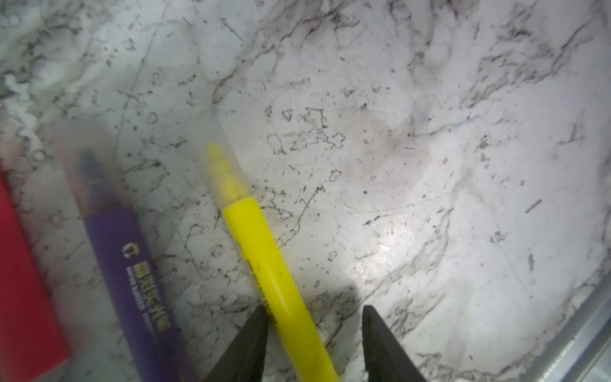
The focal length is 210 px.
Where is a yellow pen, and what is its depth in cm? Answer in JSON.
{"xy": [274, 281], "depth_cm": 8.8}
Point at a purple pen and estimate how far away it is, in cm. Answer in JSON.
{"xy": [132, 271], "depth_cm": 8.3}
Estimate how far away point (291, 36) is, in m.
0.10
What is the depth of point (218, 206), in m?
0.10
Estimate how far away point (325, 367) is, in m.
0.09
